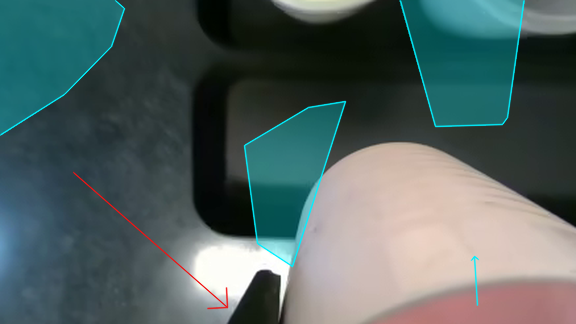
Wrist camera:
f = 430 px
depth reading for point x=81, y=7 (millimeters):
233
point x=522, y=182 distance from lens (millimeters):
237
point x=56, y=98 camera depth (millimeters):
239
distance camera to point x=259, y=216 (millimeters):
241
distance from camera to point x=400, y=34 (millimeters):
231
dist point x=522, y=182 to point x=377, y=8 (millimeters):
122
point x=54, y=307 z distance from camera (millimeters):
251
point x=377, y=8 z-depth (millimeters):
231
